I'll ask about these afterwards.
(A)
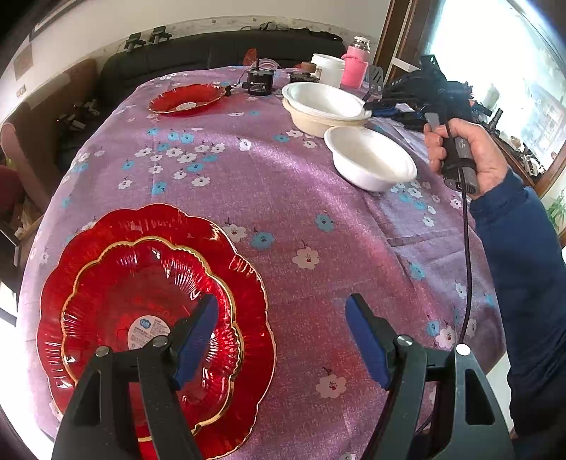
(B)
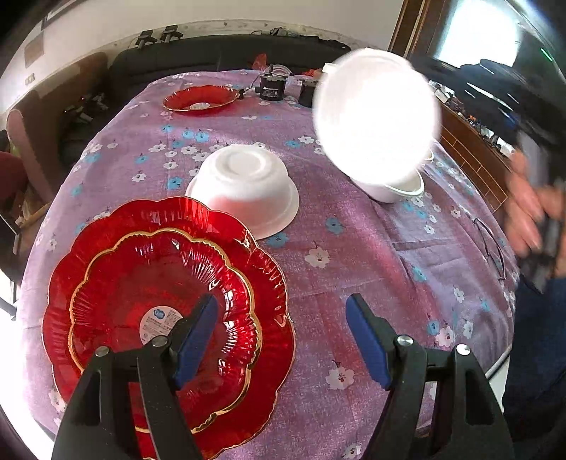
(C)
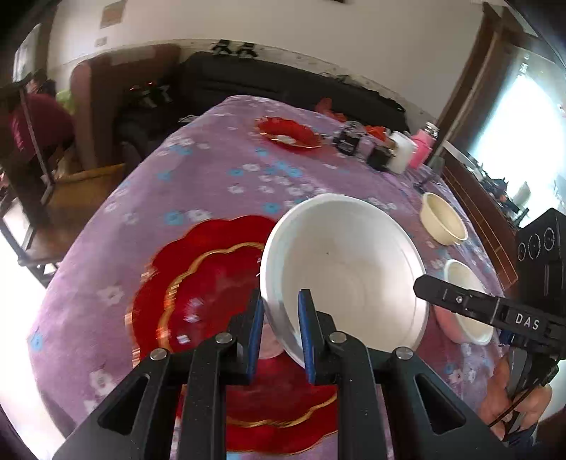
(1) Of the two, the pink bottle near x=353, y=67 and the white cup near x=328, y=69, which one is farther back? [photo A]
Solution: the pink bottle
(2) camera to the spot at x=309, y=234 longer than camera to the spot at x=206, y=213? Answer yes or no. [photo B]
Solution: yes
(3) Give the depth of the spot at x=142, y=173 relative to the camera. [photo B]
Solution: approx. 9.6 inches
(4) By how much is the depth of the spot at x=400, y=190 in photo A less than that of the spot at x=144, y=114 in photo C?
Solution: 24.3 inches
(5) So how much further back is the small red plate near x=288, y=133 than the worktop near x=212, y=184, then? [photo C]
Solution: approx. 7.7 inches
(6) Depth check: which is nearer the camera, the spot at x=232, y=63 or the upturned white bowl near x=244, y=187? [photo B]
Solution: the upturned white bowl near x=244, y=187
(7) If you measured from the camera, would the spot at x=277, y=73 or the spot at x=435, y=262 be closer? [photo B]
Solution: the spot at x=435, y=262
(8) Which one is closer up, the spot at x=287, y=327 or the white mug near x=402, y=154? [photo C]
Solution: the spot at x=287, y=327
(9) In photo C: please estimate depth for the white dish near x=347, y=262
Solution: approx. 6.8 inches
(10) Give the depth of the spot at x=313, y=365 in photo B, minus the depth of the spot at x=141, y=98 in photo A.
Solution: -9.1 inches
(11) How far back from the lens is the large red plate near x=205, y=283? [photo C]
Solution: approx. 7.2 inches
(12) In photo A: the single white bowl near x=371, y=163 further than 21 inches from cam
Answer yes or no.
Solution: no
